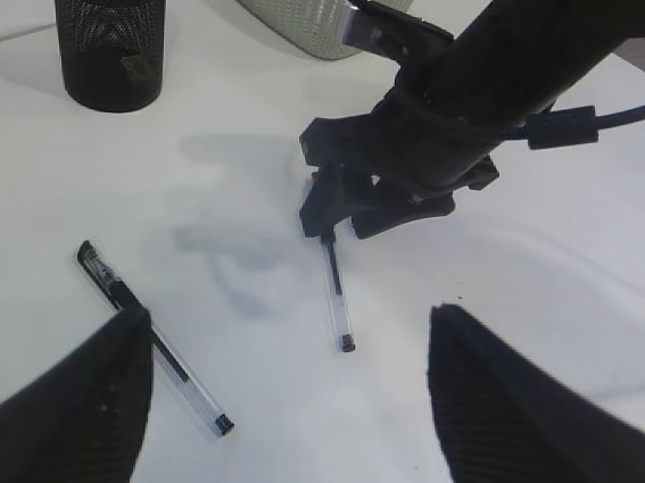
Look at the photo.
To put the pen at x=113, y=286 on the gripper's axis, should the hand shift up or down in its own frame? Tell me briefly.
The gripper should go down.

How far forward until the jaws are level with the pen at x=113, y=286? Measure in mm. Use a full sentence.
Along the tool axis, the pen at x=113, y=286 sits beyond the tool tip by 202 mm.

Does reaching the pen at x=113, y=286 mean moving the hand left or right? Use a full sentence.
Relative to my fingers, the pen at x=113, y=286 is on my left.

